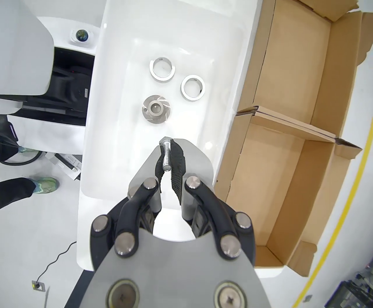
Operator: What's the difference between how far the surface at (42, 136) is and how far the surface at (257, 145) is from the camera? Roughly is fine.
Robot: 250 mm
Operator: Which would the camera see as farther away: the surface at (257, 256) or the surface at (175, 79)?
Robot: the surface at (257, 256)
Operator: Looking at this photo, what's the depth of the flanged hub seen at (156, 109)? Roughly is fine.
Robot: 276 mm
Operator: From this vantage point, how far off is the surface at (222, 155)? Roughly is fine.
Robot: 316 mm
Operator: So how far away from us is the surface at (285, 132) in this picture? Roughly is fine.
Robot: 317 mm
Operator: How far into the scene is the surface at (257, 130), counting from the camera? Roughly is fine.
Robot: 317 mm
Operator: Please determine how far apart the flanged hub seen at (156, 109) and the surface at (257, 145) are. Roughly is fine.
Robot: 245 mm
